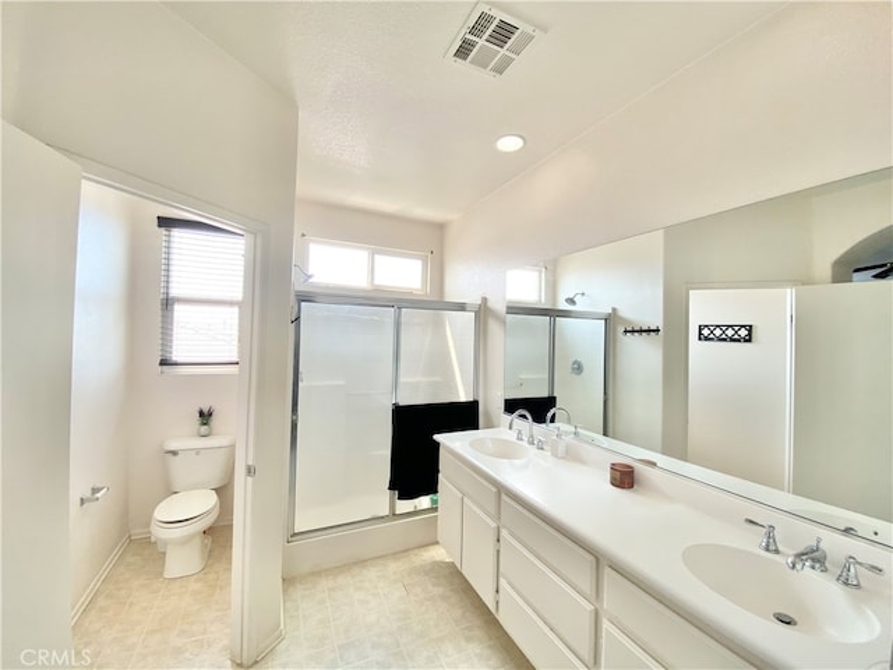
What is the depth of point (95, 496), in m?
1.905
